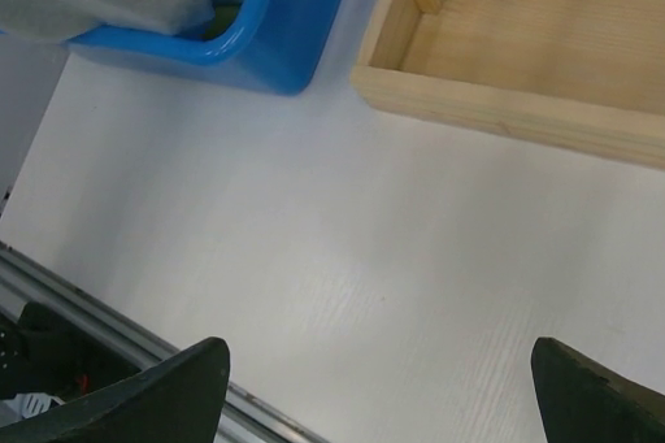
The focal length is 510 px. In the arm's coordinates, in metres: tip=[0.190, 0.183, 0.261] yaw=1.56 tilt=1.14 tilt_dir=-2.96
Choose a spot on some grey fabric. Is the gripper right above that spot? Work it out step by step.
Grey fabric: at (42, 0)
Spot straight below the gripper: (511, 376)
Gap right in the picture: about -0.320 m
Gap up in the picture: about 0.284 m
Picture right, in the arm's axes = (cos(yaw), sin(yaw)) = (cos(1.56), sin(1.56)) = (0.011, 1.000)
Picture up, in the arm's axes = (-sin(yaw), cos(yaw)) = (-1.000, 0.011)
Move = gap right * picture right + gap up * picture up = -0.320 * (0.011, 1.000) + 0.284 * (-1.000, 0.011) = (-0.288, -0.317) m
Goal = tip + move = (0.190, 0.183) + (-0.288, -0.317) = (-0.098, -0.134) m
Distance to move = sqrt((-0.288)^2 + (-0.317)^2) = 0.428 m
Lined up (within 0.02 m)? 0.428 >= 0.02, so no
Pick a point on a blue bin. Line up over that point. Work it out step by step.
Blue bin: at (269, 51)
Spot straight below the gripper: (511, 376)
Gap right in the picture: about -0.170 m
Gap up in the picture: about 0.259 m
Picture right, in the arm's axes = (cos(yaw), sin(yaw)) = (cos(1.56), sin(1.56)) = (0.011, 1.000)
Picture up, in the arm's axes = (-sin(yaw), cos(yaw)) = (-1.000, 0.011)
Move = gap right * picture right + gap up * picture up = -0.170 * (0.011, 1.000) + 0.259 * (-1.000, 0.011) = (-0.261, -0.167) m
Goal = tip + move = (0.190, 0.183) + (-0.261, -0.167) = (-0.071, 0.016) m
Distance to move = sqrt((-0.261)^2 + (-0.167)^2) = 0.310 m
Already lined up (within 0.02 m)? 0.310 >= 0.02, so no
